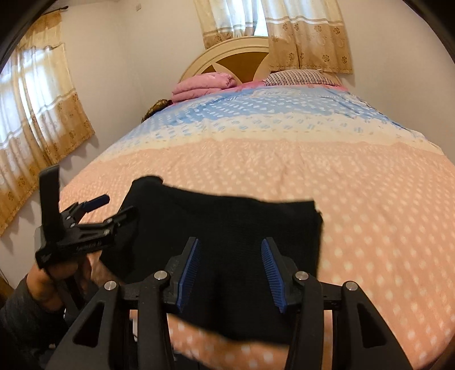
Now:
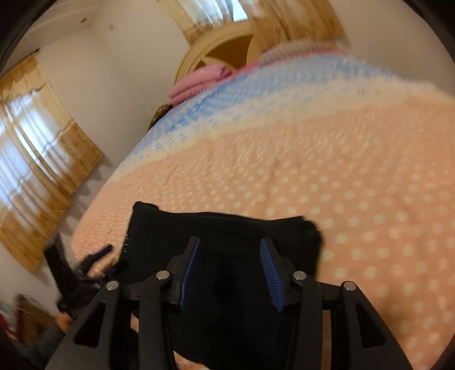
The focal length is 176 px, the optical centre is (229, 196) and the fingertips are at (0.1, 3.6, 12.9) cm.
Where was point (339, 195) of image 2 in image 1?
[335, 199]
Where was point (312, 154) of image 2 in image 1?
[314, 169]
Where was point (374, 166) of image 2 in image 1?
[363, 185]
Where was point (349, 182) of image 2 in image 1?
[343, 192]
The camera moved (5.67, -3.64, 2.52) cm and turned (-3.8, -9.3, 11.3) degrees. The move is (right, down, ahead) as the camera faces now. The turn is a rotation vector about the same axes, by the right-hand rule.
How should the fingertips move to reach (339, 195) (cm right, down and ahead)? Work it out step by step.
Same point in image 1: (335, 199)
Lens distortion: too large to triangulate
Depth by eye ≈ 14.3 cm
Right of the camera ≈ 10.4 cm
Down from the camera ≈ -0.1 cm
From the fingertips = (right, down, depth) − fingertips = (10.4, -0.1, 14.3) − (0.1, 3.6, 12.9) = (10.3, -3.7, 1.4) cm
Would closing now pinch that exact spot? no
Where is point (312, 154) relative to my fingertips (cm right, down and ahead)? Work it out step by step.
Same point in image 1: (314, 169)
Lens distortion: large, but it has little effect on this depth
With the camera's turn undone = (314, 169) rotated by (3.8, 9.3, -11.3) degrees = (345, 133)
Parallax in x = 345 − 312 = 33 px
Pixels from centre = 345 − 229 = 116 px
Depth = (focal length × move right − pixels from centre × move ahead) ÷ parallax = (176 × 5.67 − 116 × 2.52) ÷ 33 = (997.92 − 292.32) ÷ 33 = 705.6 ÷ 33 = 21.4 cm
Right of the camera ≈ 11.2 cm
Down from the camera ≈ -5.6 cm
From the fingertips = (right, down, depth) − fingertips = (11.2, -5.6, 21.4) − (0.1, 3.6, 12.9) = (11.1, -9.2, 8.5) cm
Would closing now pinch that exact spot? no
